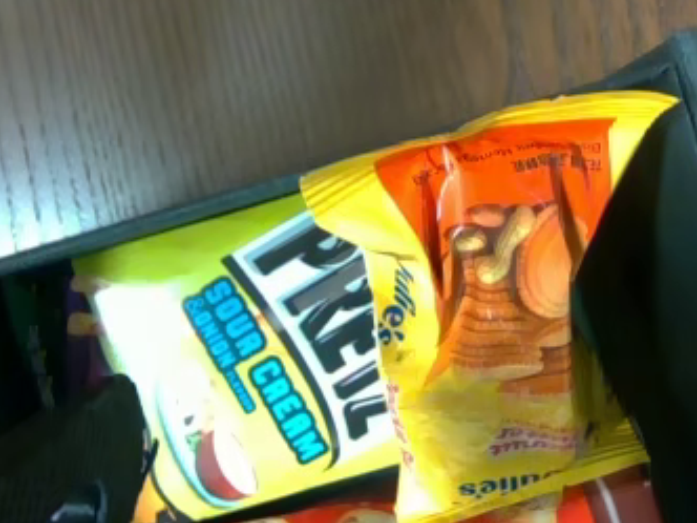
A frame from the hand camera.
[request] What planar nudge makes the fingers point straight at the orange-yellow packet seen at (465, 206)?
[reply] Right: 0.4 centimetres and up: 1.4 centimetres.
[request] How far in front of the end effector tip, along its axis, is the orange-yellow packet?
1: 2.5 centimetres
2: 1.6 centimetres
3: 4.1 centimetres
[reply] 3: 4.1 centimetres
